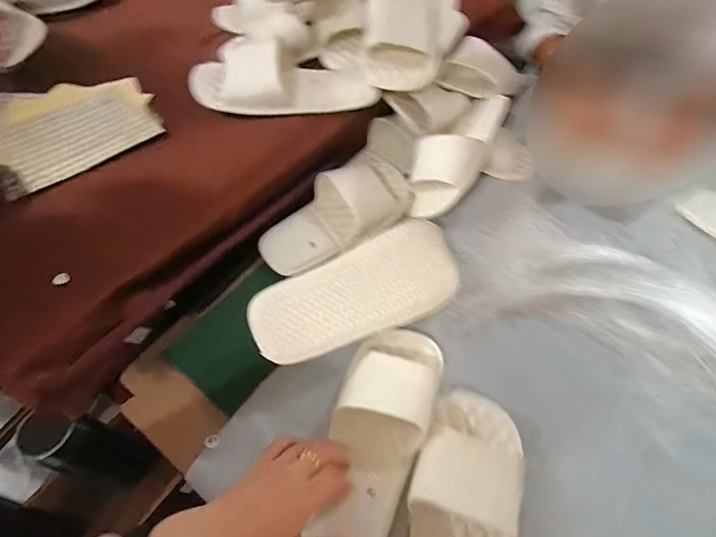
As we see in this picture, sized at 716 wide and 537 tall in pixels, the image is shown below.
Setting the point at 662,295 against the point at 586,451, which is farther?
the point at 662,295

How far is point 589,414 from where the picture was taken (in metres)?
0.45

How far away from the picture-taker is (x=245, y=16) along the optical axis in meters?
0.66

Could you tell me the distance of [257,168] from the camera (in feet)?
1.76

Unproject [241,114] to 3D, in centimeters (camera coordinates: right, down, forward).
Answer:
(-16.3, -21.5, 58.0)

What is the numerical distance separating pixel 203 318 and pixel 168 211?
0.447 feet

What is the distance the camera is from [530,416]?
17.67 inches

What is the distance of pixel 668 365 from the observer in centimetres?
47.3

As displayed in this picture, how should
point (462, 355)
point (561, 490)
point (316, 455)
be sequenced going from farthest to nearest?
point (462, 355) > point (561, 490) > point (316, 455)

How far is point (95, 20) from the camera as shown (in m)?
0.82

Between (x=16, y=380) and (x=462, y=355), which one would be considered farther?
(x=462, y=355)

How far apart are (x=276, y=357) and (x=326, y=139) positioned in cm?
30.4

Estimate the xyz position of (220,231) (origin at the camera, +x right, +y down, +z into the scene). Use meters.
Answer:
(-0.161, -0.043, 0.488)

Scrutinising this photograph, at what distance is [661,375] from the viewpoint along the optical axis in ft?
1.53

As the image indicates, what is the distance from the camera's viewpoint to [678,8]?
732 millimetres

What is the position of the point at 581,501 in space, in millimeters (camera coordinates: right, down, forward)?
(219, 228, 407)

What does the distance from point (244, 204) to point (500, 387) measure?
0.37m

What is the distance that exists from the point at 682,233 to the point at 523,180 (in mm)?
229

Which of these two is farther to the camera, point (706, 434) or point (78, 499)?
point (78, 499)

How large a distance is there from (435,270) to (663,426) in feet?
0.95

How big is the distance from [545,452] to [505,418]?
5.6 centimetres

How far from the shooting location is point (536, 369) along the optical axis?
1.549 feet

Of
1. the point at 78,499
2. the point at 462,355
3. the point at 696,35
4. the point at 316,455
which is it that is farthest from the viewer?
the point at 696,35
